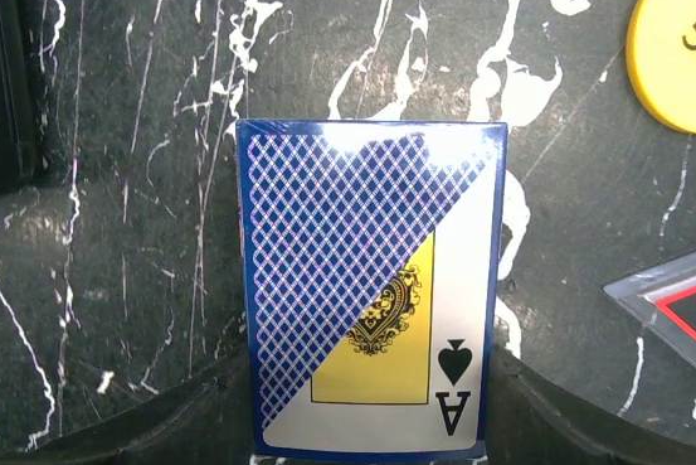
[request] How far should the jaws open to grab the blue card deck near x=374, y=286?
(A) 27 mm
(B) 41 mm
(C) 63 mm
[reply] C
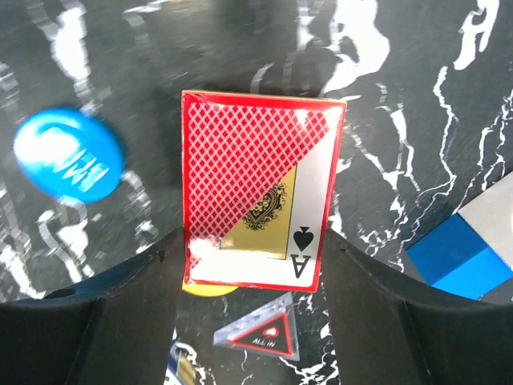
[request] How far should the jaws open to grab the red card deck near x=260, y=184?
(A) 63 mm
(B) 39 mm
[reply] A
